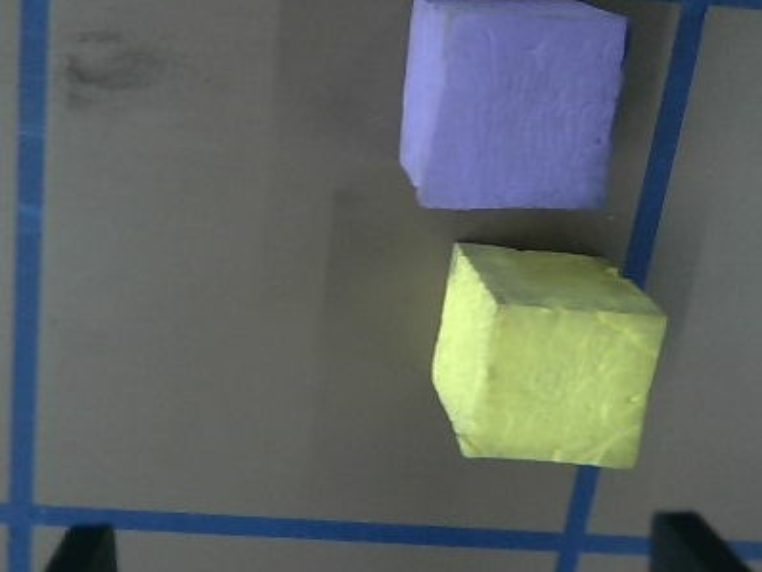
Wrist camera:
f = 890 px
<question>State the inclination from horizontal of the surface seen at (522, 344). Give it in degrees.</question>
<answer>1°</answer>
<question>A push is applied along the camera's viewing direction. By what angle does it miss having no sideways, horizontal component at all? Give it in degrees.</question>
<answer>23°</answer>
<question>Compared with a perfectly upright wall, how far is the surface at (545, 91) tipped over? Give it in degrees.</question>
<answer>85°</answer>
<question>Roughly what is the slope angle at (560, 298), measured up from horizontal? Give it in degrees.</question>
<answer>88°</answer>
